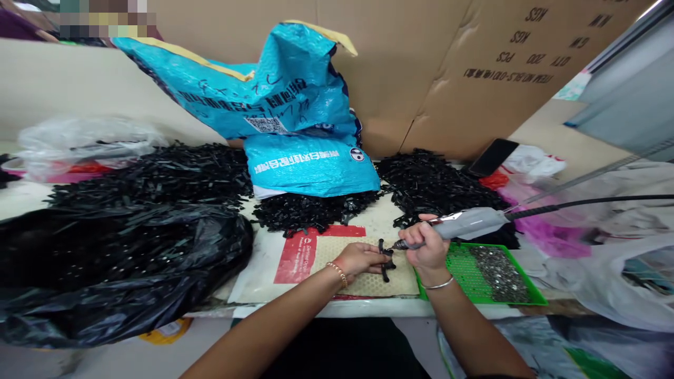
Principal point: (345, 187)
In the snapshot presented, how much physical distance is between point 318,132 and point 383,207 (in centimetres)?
36.2

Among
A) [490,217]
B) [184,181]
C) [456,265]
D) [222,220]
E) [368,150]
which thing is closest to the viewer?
[490,217]

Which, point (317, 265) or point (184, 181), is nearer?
point (317, 265)

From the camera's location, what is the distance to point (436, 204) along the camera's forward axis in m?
0.480

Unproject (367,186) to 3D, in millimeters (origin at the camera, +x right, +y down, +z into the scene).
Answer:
(59, -4, 449)

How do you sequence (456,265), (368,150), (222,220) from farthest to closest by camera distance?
(368,150) > (456,265) > (222,220)

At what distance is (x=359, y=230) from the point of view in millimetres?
456

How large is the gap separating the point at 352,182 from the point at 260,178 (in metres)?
0.238

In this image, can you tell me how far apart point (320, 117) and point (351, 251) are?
0.392 metres

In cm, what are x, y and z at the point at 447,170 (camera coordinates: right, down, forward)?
(33.4, -7.4, 54.1)

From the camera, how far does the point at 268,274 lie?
0.356 m

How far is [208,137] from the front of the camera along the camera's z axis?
2.031 feet

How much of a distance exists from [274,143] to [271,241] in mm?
328

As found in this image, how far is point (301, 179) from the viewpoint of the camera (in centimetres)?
40.5

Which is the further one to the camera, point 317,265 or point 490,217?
point 317,265

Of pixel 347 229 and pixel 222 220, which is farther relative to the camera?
pixel 347 229

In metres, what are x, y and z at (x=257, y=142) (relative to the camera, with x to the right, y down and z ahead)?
(-0.232, -0.158, 0.432)

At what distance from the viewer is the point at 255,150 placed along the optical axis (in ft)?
1.405

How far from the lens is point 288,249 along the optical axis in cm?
40.2

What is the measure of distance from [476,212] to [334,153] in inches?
13.02

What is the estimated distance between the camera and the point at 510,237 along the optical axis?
447 millimetres

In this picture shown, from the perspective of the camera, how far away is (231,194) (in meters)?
0.504

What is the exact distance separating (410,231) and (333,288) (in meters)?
0.182
